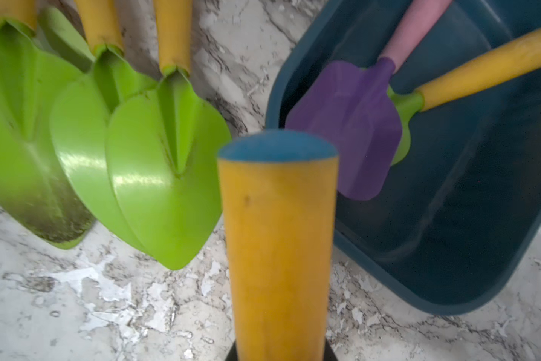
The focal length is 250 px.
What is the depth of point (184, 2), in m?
0.14
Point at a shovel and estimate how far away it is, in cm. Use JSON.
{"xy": [167, 130], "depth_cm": 14.2}
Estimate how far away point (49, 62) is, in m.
0.13
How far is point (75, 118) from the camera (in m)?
0.13
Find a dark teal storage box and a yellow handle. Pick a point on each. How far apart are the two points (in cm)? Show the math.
Dark teal storage box: pixel (441, 237), depth ~ 18.7 cm
Yellow handle: pixel (531, 51), depth ~ 17.3 cm
Gap across the image ~ 13.0 cm
Depth gap = 18.7 - 17.3 = 1.4 cm
Distance = sqrt(gap across the image**2 + depth gap**2) = sqrt(13.0**2 + 1.4**2) = 13.1 cm
